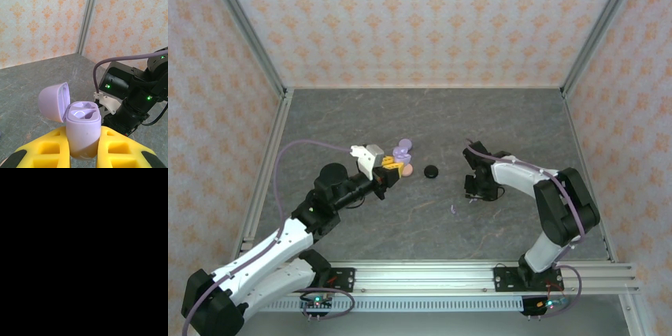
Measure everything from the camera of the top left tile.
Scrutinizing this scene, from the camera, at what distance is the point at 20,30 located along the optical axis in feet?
1.883

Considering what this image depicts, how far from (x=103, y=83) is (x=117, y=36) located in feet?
1.831

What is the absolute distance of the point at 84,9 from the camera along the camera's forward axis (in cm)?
79.7

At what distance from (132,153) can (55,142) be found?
3.6cm

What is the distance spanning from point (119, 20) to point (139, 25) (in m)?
0.106

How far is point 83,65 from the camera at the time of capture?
76.7 centimetres

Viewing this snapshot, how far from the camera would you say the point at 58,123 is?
16.12 inches

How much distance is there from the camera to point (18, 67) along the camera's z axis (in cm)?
60.3

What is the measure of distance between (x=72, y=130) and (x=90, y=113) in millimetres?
18

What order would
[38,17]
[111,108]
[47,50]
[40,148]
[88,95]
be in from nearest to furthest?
[40,148], [111,108], [88,95], [38,17], [47,50]

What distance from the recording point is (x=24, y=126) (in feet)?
1.221

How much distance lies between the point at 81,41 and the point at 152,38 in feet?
1.364

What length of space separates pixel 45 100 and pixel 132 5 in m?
0.750

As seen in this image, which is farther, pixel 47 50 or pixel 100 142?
pixel 47 50

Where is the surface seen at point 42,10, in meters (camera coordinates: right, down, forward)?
(-0.184, -0.327, 0.608)

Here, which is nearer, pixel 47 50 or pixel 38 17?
pixel 38 17

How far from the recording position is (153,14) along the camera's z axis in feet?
2.036

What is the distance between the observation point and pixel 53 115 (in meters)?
0.072

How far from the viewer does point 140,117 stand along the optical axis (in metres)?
0.302

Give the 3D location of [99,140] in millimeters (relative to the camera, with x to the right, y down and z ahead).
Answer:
(8, 29, 71)

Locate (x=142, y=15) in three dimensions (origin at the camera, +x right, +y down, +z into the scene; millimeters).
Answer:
(276, -324, 649)

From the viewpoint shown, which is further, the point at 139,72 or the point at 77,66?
the point at 77,66

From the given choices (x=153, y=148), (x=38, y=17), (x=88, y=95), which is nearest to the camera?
(x=153, y=148)
